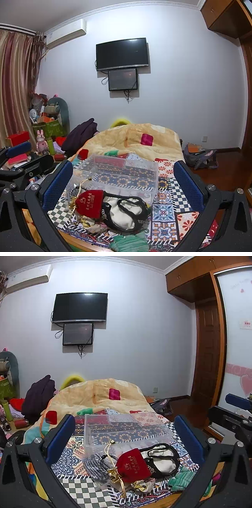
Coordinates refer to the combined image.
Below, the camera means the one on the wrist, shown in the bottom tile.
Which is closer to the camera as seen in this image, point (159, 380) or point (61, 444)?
point (61, 444)

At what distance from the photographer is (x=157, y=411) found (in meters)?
1.546

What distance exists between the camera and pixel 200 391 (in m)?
1.971

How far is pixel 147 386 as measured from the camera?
1.923 metres

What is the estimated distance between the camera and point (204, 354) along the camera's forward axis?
1.823 m

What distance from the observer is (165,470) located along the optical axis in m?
0.217

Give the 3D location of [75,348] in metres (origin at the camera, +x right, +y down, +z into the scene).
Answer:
(-0.659, -0.445, 1.428)

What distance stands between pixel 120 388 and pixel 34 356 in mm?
1313

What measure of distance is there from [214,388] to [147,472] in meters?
2.057

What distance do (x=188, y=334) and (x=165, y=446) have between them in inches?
89.61

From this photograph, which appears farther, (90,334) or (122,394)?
(90,334)

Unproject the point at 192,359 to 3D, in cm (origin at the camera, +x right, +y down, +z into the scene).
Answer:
(134.7, -44.1, 210.9)

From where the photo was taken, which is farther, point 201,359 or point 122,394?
point 201,359

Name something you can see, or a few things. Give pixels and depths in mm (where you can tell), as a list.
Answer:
- green ribbed cloth (181, 479)
- yellow-orange quilt (95, 395): 797 mm
- red velvet pouch (133, 464): 205 mm
- TV (80, 307): 1233 mm
- patterned cloth (70, 459): 255 mm
- clear plastic box (125, 430)

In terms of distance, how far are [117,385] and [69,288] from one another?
155.5cm

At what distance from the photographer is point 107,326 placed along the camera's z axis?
1485 millimetres

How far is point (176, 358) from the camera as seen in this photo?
1984mm

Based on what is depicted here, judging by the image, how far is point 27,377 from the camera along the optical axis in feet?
4.164
